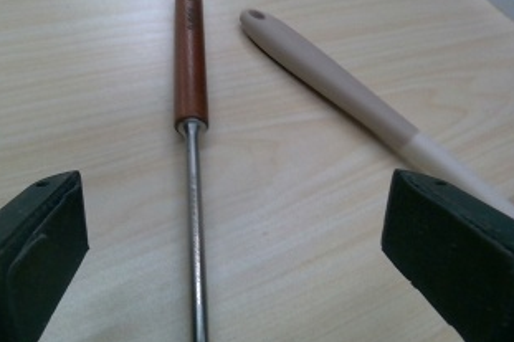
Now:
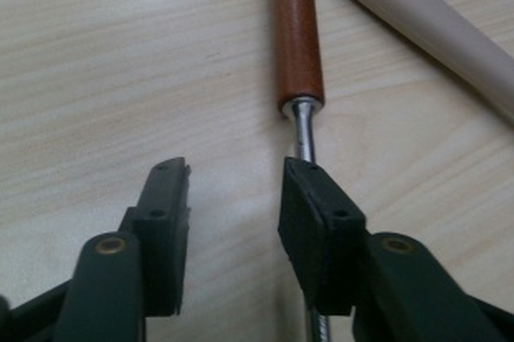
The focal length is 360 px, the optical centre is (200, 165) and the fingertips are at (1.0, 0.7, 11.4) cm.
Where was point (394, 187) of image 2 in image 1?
[297, 191]
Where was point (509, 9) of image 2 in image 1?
[394, 72]
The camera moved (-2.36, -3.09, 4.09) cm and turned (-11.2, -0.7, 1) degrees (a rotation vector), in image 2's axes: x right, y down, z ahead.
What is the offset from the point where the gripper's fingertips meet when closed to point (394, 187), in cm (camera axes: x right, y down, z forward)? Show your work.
In image 1: (297, 191)
Lens distortion: small
Without the rotation = (297, 191) rotated by (11.2, 0.7, -1) degrees = (302, 119)
Disparity in x = 302 - 394 = -92 px
Pixels from centre = 302 - 200 = 102 px
Depth = (focal length * move right - pixels from centre * move ahead) / disparity = (360 * (-2.36) - 102 * 4.09) / (-92) = (-849.6 - 417.18) / (-92) = -1266.78 / (-92) = 13.8 cm
Right of the camera = (x - centre x) * depth / focal length = (394 - 200) * 13.8 / 360 = 7.4 cm
Down from the camera = (y - centre y) * depth / focal length = (187 - 165) * 13.8 / 360 = 0.8 cm
From the fingertips = (right, down, depth) - fingertips = (7.4, 0.8, 13.8) - (1.0, 0.7, 11.4) = (6.4, 0.1, 2.4) cm
If I closed now, would that point be between the fingertips? no
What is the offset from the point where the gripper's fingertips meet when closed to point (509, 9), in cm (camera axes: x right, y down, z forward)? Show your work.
In image 1: (394, 72)
Lens distortion: small
Without the rotation = (394, 72) rotated by (11.2, 0.7, -1) degrees = (412, -13)
Disparity in x = 412 - 509 = -97 px
Pixels from centre = 412 - 200 = 212 px
Depth = (focal length * move right - pixels from centre * move ahead) / disparity = (360 * (-2.36) - 212 * 4.09) / (-97) = (-849.6 - 867.08) / (-97) = -1716.68 / (-97) = 17.7 cm
Right of the camera: about 15.4 cm
Down from the camera: about -7.8 cm
From the fingertips = (right, down, depth) - fingertips = (15.4, -7.8, 17.7) - (1.0, 0.7, 11.4) = (14.4, -8.5, 6.3) cm
If I closed now, would that point be between the fingertips? no
